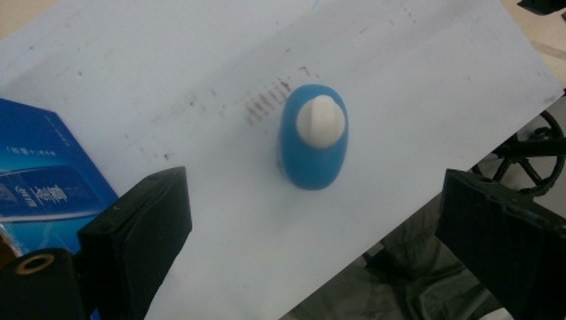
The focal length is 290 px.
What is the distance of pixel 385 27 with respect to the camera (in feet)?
1.28

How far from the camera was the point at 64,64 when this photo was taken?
1.222ft

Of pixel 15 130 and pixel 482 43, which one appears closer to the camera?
pixel 15 130

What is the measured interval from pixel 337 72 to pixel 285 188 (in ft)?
0.56

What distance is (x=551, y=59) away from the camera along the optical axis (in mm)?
403

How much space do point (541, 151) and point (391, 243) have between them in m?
0.63

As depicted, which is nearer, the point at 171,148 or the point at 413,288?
the point at 171,148

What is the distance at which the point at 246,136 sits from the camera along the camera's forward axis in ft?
1.25

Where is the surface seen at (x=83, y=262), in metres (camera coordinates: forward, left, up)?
(0.062, 0.043, -0.022)

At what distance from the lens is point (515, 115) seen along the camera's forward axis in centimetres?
39.8

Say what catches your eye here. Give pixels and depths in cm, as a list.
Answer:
- bottle [314, 138]: 19.2 cm

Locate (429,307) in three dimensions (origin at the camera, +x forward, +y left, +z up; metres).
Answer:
(0.483, -0.245, -0.247)

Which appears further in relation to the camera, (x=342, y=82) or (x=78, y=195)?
(x=342, y=82)

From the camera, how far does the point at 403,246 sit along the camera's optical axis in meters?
0.54

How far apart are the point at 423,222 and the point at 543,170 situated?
0.85 meters

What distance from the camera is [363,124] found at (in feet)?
1.27

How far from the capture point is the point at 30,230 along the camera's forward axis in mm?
224

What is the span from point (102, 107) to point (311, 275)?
13.80 inches
